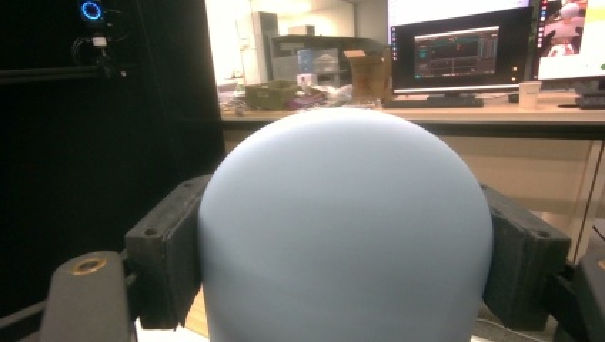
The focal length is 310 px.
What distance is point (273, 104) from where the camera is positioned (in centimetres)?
170.5

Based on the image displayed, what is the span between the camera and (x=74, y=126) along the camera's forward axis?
1.086 m

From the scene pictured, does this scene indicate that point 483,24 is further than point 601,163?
Yes

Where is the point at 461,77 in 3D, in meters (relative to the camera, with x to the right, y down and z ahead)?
(0.796, -0.466, 1.539)

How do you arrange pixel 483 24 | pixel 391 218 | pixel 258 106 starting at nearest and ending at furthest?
pixel 391 218 < pixel 483 24 < pixel 258 106

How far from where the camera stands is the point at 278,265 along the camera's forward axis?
0.228 feet

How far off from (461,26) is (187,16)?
122.5cm

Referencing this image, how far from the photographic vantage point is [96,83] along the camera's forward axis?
1.122 meters

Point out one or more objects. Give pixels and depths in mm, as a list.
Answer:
- lit monitor (461, 53): 1498 mm

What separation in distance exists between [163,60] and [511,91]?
5.153ft

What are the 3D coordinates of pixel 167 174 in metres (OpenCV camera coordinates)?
(-0.598, 0.017, 1.378)

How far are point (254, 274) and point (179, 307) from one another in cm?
2.0

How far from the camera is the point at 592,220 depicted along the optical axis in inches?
48.27

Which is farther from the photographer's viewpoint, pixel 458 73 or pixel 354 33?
pixel 354 33

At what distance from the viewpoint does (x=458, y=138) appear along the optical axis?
1.352 m

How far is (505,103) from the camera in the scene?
4.389ft

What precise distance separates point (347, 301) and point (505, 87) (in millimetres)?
1756

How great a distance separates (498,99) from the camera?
4.750 ft
